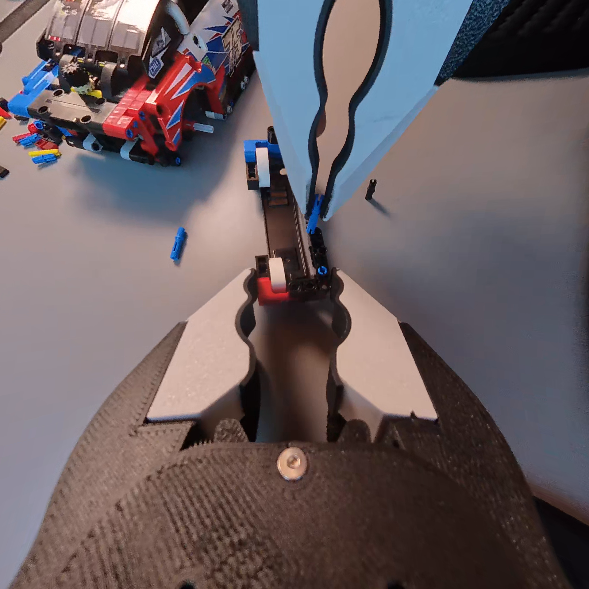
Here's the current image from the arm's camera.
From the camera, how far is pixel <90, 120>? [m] 0.151 m.
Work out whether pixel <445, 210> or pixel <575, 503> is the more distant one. Pixel <445, 210>.
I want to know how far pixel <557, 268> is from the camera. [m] 0.159 m.
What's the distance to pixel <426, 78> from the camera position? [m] 0.079 m.
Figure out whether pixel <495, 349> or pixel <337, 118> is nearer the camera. Pixel <495, 349>.
